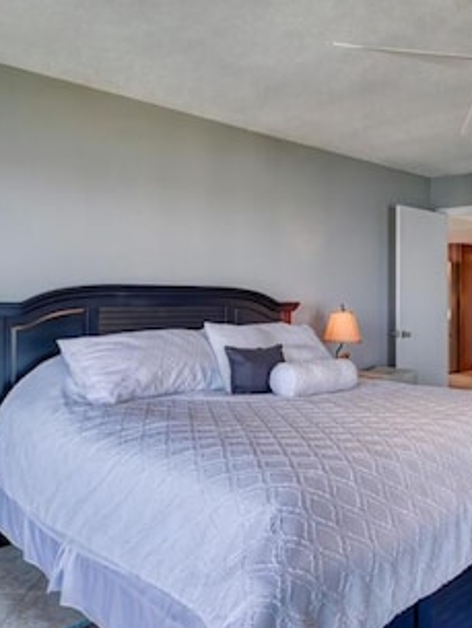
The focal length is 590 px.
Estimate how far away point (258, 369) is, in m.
2.96
